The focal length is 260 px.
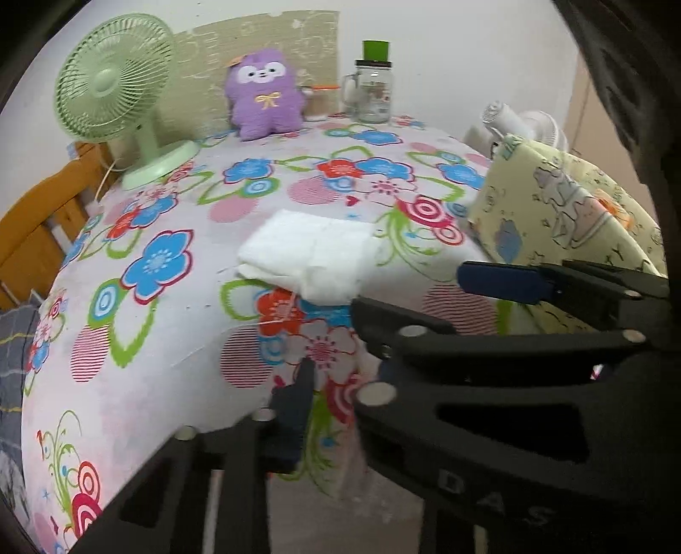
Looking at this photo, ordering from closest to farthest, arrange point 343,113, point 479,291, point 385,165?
1. point 479,291
2. point 385,165
3. point 343,113

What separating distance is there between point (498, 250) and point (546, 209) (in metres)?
0.061

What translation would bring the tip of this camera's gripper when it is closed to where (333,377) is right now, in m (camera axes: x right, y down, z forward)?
(-0.005, 0.008, 0.005)

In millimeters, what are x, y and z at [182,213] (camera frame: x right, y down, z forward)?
(-179, -94, 242)

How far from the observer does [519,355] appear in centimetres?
5.0

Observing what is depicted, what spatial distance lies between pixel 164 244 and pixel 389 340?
0.236 meters

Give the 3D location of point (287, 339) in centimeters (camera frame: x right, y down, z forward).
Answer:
(-3.2, 2.4, 15.0)

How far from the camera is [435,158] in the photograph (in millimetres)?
324

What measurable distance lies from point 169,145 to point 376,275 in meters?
0.511

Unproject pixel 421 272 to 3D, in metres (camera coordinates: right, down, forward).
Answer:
(0.056, -0.018, 0.183)

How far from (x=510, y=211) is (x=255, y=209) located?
22.2cm

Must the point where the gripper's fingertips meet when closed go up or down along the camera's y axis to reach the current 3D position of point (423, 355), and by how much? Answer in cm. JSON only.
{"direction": "up", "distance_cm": 1.9}

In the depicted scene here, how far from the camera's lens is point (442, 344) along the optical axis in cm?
6.6

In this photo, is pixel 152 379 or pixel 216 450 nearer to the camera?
pixel 216 450

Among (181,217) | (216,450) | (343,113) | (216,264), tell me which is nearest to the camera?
(216,450)

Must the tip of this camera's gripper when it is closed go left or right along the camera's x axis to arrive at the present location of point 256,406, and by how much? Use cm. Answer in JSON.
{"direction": "left", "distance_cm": 4.6}

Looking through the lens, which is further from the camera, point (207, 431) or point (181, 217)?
point (181, 217)

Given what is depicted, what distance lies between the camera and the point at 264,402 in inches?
4.94

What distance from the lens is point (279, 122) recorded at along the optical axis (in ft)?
1.252

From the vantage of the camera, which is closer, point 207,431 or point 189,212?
point 207,431

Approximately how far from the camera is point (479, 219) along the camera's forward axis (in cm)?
18.9

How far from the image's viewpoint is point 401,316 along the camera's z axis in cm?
8.7

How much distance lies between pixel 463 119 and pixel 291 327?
2.778 ft

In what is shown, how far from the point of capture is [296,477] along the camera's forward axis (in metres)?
0.102

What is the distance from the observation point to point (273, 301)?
16.7 cm

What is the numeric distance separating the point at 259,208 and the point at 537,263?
0.240 m

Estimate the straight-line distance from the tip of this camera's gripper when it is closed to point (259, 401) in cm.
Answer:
4.9
